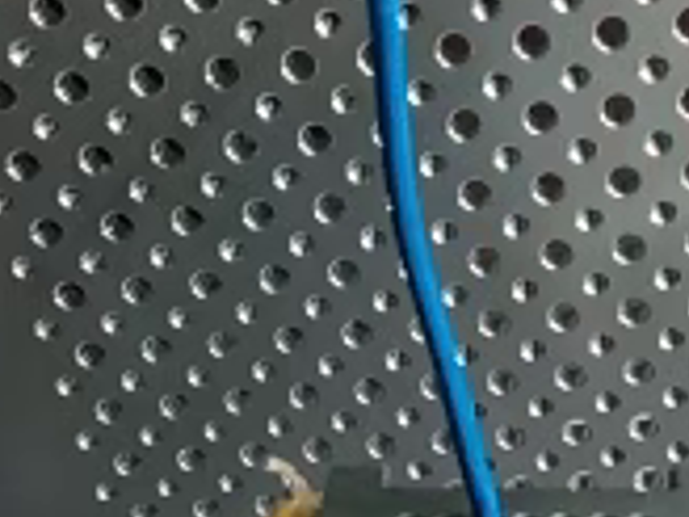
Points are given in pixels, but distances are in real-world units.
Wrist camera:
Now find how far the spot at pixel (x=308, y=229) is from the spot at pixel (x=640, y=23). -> 10.5cm
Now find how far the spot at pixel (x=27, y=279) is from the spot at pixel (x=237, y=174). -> 7.2cm
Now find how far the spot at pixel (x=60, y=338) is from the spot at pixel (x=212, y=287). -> 4.8cm
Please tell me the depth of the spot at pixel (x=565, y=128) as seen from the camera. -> 32.8cm
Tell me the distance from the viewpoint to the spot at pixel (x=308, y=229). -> 35.4cm
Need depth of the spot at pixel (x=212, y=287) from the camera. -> 37.1cm
